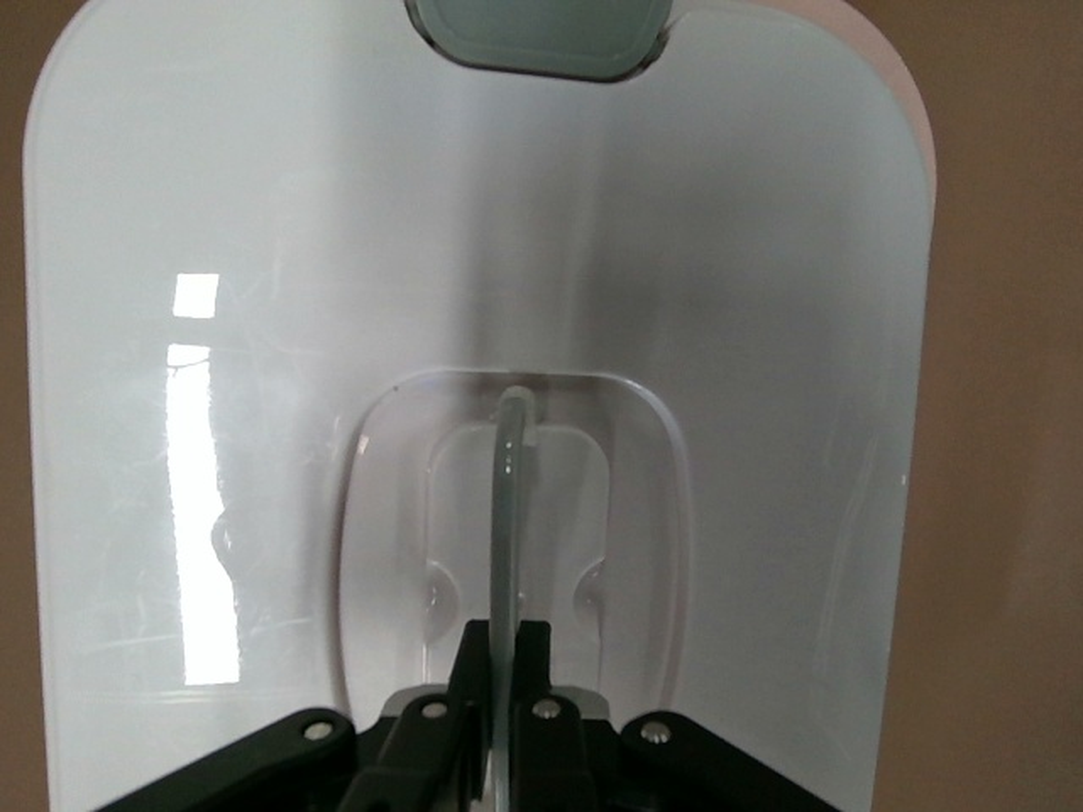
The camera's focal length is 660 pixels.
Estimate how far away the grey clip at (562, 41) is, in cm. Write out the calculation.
Physical size ~ 6.2 cm
Opposite edges: (427, 41), (657, 41)
Apparent size = 657 - 427 = 230 px
Distance from the camera = focal length * physical size / apparent size = 660 * 6.2 / 230 = 17.8 cm
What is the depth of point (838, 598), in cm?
20.6
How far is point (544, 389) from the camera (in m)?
0.191
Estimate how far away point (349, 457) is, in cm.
18.6
